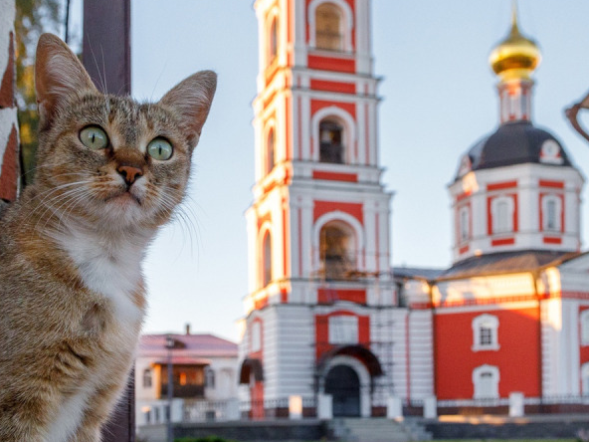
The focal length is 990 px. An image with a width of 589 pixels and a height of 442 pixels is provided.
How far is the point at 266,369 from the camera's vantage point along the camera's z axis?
40.1 m

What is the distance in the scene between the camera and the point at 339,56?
1575 inches

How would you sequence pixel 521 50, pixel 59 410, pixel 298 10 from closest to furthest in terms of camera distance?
pixel 59 410 → pixel 298 10 → pixel 521 50

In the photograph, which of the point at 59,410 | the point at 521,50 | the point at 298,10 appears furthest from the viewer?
the point at 521,50

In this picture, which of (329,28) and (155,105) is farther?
(329,28)

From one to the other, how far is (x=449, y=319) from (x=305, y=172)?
9269mm

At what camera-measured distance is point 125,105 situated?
90.5 inches

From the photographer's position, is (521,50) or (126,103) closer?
(126,103)

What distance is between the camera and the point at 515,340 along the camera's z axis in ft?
136

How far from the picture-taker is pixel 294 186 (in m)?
38.9

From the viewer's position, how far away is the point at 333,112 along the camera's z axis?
1578 inches

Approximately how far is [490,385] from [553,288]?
4.88 metres

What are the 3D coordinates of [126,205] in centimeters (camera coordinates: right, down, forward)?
(-37, -3, 217)

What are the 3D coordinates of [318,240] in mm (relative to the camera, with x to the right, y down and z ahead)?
(982, 767, 39799)

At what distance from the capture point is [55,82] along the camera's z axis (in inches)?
89.4

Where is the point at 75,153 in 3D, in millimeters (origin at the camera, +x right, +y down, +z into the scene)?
(-486, -150, 2196)

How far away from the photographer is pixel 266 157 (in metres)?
42.0

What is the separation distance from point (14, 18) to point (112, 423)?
120 cm

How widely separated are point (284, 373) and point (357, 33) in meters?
14.1

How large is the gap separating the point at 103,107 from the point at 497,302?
40977mm

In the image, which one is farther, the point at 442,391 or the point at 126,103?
the point at 442,391

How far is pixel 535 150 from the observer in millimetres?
46152

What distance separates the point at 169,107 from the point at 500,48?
48.6m
